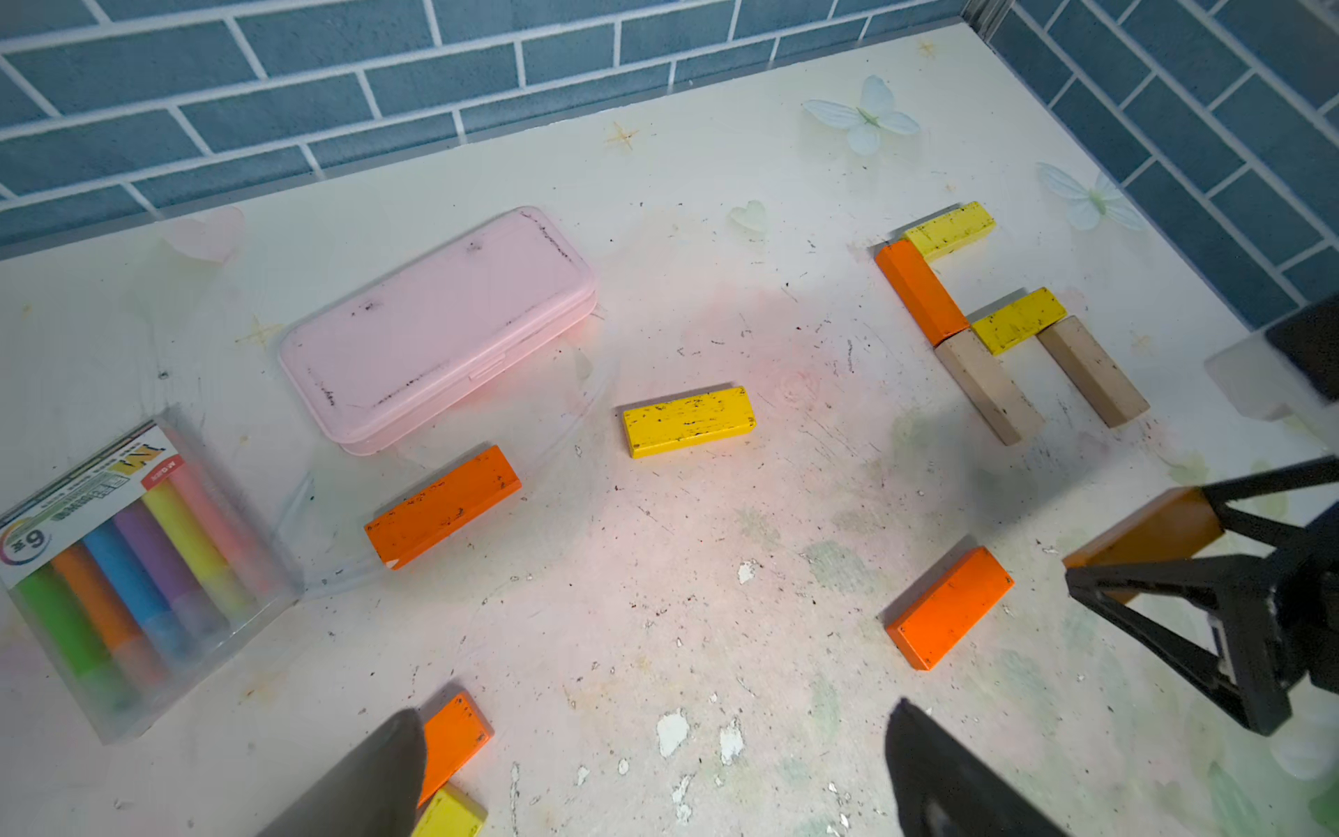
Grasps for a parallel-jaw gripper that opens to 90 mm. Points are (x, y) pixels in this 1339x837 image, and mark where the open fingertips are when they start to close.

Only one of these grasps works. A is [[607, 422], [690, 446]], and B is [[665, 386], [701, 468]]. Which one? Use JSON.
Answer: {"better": "B", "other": "finger_hits_object"}

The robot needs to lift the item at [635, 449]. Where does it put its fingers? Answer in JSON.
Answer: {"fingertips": [[678, 391], [697, 461]]}

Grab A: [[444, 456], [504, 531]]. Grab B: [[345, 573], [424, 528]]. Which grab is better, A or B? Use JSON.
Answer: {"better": "A", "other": "finger_hits_object"}

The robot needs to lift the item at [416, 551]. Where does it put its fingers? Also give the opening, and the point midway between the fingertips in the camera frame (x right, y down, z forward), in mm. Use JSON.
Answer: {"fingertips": [[431, 473], [470, 543]], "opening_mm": 51, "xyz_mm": [-129, 37, 296]}

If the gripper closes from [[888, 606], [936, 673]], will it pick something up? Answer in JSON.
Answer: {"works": true}

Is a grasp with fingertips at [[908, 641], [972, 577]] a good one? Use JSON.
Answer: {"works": false, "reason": "too_narrow"}

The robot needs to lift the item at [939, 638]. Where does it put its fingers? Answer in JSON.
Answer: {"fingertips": [[917, 570], [972, 643]]}

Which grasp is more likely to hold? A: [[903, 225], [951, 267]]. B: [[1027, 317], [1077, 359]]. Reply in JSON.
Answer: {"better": "A", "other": "too_narrow"}

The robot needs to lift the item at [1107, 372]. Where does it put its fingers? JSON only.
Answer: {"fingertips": [[971, 300], [1022, 372]]}

